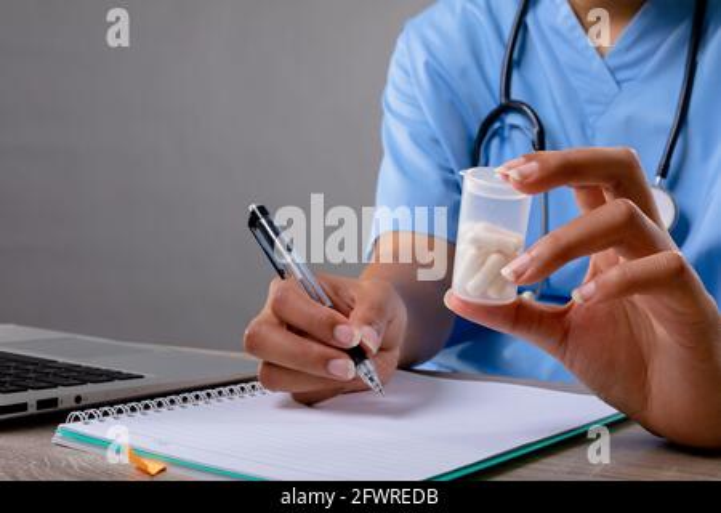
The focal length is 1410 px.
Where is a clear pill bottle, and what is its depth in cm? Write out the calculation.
Position in the image: (489, 236)
Edge pixels: (483, 303), (494, 169)
Size in the image = sqrt((494 - 483)^2 + (303 - 169)^2) = 134 px
True size: about 6.8 cm
Depth = focal length * true size / size in the image = 1410 * 6.8 / 134 = 71.6 cm
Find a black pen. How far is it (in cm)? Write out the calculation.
Position in the image: (305, 279)
Edge pixels: (249, 207), (383, 393)
Size in the image = sqrt((383 - 249)^2 + (393 - 207)^2) = 229 px
True size: about 13.3 cm
Depth = focal length * true size / size in the image = 1410 * 13.3 / 229 = 81.9 cm
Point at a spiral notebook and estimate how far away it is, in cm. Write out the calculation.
Position in the image: (342, 430)
Edge pixels: (53, 440), (620, 416)
Size in the image = sqrt((620 - 53)^2 + (440 - 416)^2) = 568 px
True size: about 28.2 cm
Depth = focal length * true size / size in the image = 1410 * 28.2 / 568 = 70.0 cm
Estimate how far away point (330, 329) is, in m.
0.782
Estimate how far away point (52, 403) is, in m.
0.726
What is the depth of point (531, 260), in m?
0.674
